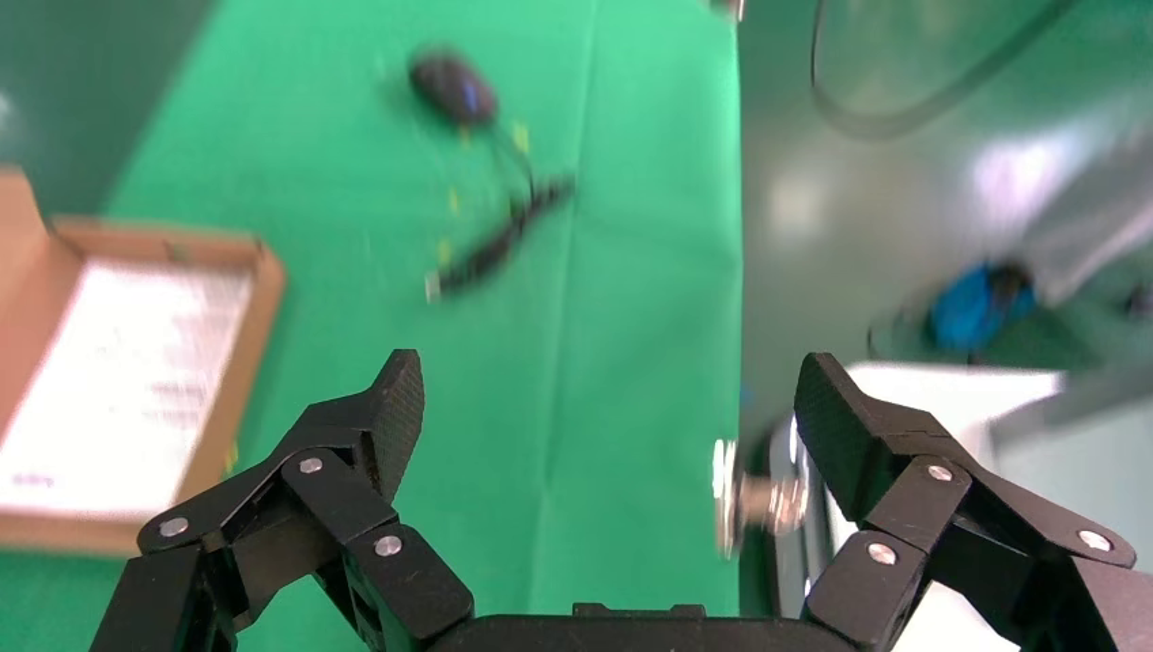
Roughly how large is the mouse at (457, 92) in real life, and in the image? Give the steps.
Physical size ≈ 9.3 cm
Edge pixels: (422, 57), (488, 123)
Size in the image = √((488 - 422)² + (123 - 57)²) = 93 px
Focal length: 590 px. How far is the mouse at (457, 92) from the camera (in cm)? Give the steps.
Depth = focal length · physical size / size in the image = 590 · 9.3 / 93 = 59.0 cm
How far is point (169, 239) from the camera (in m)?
0.48
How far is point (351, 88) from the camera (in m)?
0.61
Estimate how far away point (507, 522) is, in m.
0.43
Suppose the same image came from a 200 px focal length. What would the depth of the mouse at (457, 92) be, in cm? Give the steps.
Depth = focal length · physical size / size in the image = 200 · 9.3 / 93 = 20.0 cm
